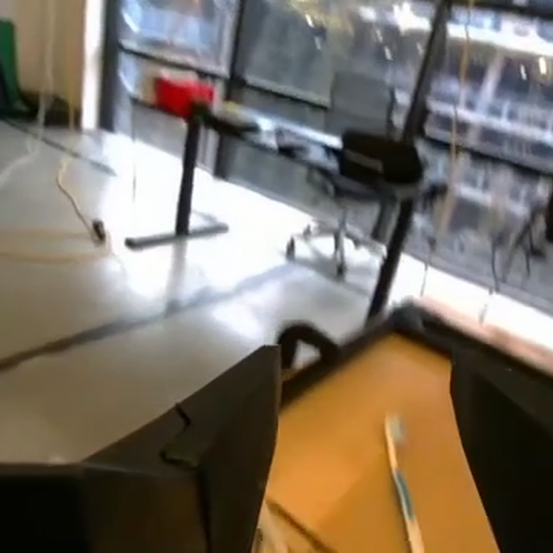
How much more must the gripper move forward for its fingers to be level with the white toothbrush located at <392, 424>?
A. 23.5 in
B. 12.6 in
B. 12.6 in

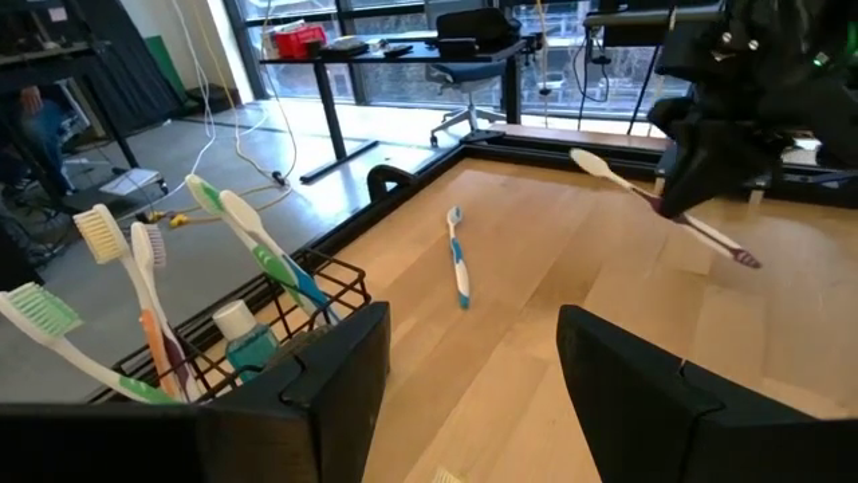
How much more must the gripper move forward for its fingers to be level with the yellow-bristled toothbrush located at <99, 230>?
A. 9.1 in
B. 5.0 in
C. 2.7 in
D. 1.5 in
B. 5.0 in

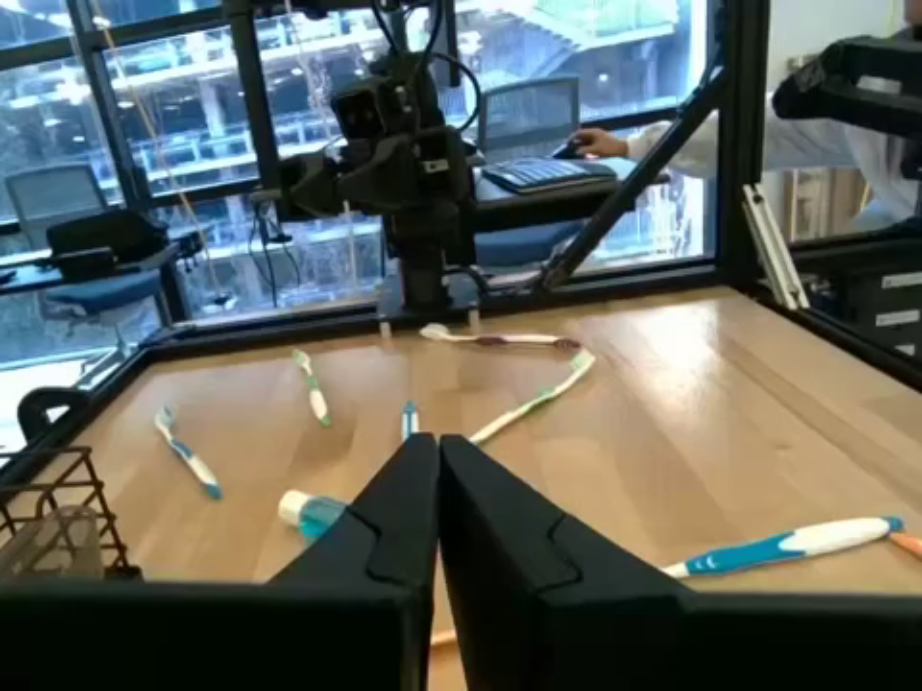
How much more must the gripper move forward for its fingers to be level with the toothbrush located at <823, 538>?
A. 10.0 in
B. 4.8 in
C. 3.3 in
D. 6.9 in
D. 6.9 in

